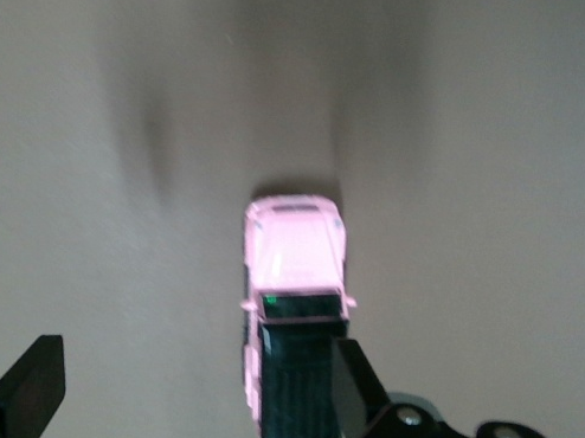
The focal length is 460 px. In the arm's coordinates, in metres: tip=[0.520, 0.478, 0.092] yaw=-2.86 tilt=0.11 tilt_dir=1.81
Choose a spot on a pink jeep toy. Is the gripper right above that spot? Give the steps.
Pink jeep toy: at (296, 303)
Going straight down, the gripper lands at: (212, 248)
Offset right in the image ≈ 0.042 m
Offset up in the image ≈ -0.012 m
Image right, in the arm's axes = (cos(yaw), sin(yaw)) = (cos(-2.86), sin(-2.86)) = (-0.961, -0.278)
Image up, in the arm's axes = (-sin(yaw), cos(yaw)) = (0.278, -0.961)
Move = offset right × image right + offset up × image up = 0.042 × (-0.961, -0.278) + (-0.012) × (0.278, -0.961) = (-0.044, 0.000) m
New position = tip + move = (0.520, 0.478) + (-0.044, 0.000) = (0.476, 0.478) m
Length of the move = √((-0.044)² + 0.000²) = 0.044 m
Lined up (within 0.02 m)? 0.044 ≥ 0.02, so no
